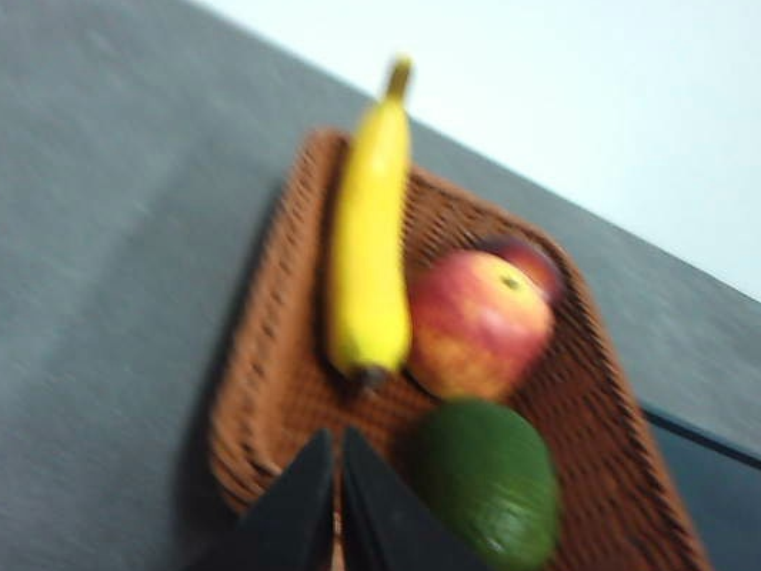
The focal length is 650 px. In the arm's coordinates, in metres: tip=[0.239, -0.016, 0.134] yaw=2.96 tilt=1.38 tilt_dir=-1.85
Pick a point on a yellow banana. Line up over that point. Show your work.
Yellow banana: pixel (370, 330)
Where the gripper would land: below the picture
Gap right in the picture ≈ 0.045 m
Gap up in the picture ≈ 0.138 m
Picture right, in the arm's axes = (cos(yaw), sin(yaw)) = (cos(2.96), sin(2.96)) = (-0.984, 0.181)
Picture up, in the arm's axes = (-sin(yaw), cos(yaw)) = (-0.181, -0.984)
Move = gap right × picture right + gap up × picture up = 0.045 × (-0.984, 0.181) + 0.138 × (-0.181, -0.984) = (-0.069, -0.128) m
Target = tip + move = (0.239, -0.016) + (-0.069, -0.128) = (0.170, -0.144) m
Length of the move = √((-0.069)² + (-0.128)²) = 0.145 m
Lined up before the move (within 0.02 m)? 0.145 ≥ 0.02, so no
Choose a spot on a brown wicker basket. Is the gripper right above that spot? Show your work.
Brown wicker basket: pixel (630, 563)
Where the gripper would land: below the picture
Gap right in the picture ≈ 0.167 m
Gap up in the picture ≈ 0.073 m
Picture right, in the arm's axes = (cos(yaw), sin(yaw)) = (cos(2.96), sin(2.96)) = (-0.984, 0.181)
Picture up, in the arm's axes = (-sin(yaw), cos(yaw)) = (-0.181, -0.984)
Move = gap right × picture right + gap up × picture up = 0.167 × (-0.984, 0.181) + 0.073 × (-0.181, -0.984) = (-0.178, -0.042) m
Target = tip + move = (0.239, -0.016) + (-0.178, -0.042) = (0.061, -0.058) m
Length of the move = √((-0.178)² + (-0.042)²) = 0.183 m
Lined up (within 0.02 m)? 0.183 ≥ 0.02, so no
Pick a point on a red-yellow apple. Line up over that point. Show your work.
Red-yellow apple: pixel (508, 247)
Where the gripper would land: below the picture
Gap right in the picture ≈ 0.122 m
Gap up in the picture ≈ 0.233 m
Picture right, in the arm's axes = (cos(yaw), sin(yaw)) = (cos(2.96), sin(2.96)) = (-0.984, 0.181)
Picture up, in the arm's axes = (-sin(yaw), cos(yaw)) = (-0.181, -0.984)
Move = gap right × picture right + gap up × picture up = 0.122 × (-0.984, 0.181) + 0.233 × (-0.181, -0.984) = (-0.162, -0.207) m
Target = tip + move = (0.239, -0.016) + (-0.162, -0.207) = (0.077, -0.223) m
Length of the move = √((-0.162)² + (-0.207)²) = 0.263 m
Lined up before the move (within 0.02 m)? 0.263 ≥ 0.02, so no
